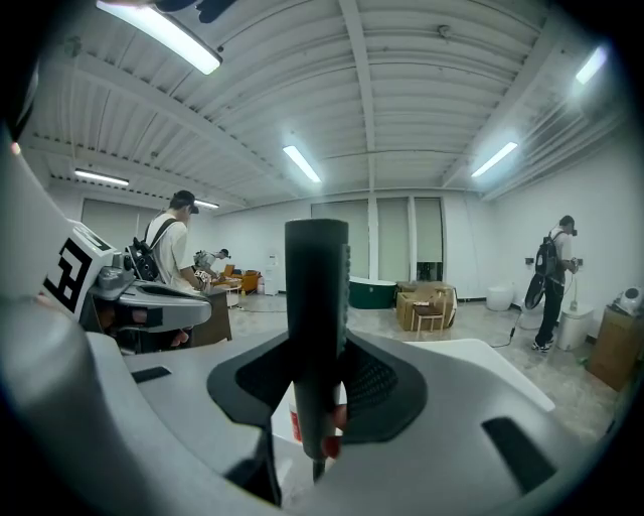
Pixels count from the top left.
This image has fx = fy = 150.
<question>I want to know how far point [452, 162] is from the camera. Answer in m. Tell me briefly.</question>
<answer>Depth: 2.15 m.</answer>
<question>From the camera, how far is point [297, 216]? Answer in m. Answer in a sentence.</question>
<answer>The depth is 4.28 m.</answer>
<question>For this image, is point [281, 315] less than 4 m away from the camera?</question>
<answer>Yes.</answer>
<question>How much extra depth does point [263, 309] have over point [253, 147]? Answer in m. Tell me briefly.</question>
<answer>0.98 m behind.</answer>
